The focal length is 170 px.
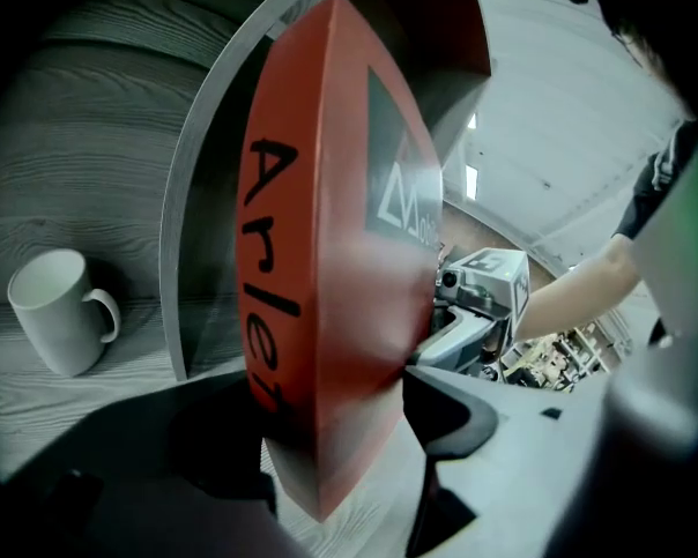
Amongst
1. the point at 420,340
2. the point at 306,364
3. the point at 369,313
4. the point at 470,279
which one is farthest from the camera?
the point at 470,279

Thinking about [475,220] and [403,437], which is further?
[475,220]

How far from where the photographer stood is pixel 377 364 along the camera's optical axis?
0.086 meters

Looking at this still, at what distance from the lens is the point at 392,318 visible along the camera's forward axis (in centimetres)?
9.4

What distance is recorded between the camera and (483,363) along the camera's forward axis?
149mm

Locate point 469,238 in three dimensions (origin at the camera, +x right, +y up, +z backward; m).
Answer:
(3.237, 1.097, -4.145)

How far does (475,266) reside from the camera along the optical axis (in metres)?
0.179

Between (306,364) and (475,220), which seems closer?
(306,364)

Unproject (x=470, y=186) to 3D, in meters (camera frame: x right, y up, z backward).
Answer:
(2.439, 1.853, -2.890)

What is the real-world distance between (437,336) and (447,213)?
18.081 ft

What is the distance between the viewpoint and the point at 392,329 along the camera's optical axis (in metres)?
0.096

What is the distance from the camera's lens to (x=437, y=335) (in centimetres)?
12.7

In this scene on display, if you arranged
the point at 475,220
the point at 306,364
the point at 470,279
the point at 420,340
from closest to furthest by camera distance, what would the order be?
the point at 306,364 → the point at 420,340 → the point at 470,279 → the point at 475,220

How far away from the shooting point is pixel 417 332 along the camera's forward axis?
117 millimetres

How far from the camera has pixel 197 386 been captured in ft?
0.195

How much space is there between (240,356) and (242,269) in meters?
0.182

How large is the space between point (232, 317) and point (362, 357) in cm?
23.5

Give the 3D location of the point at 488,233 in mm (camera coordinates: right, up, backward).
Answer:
(3682, 1208, -3899)

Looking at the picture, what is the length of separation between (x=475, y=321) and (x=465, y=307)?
3.1 cm

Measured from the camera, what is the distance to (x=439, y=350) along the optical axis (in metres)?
0.111

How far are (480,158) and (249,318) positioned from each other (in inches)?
153.80

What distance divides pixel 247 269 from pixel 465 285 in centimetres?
20.7

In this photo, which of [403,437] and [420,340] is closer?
[420,340]
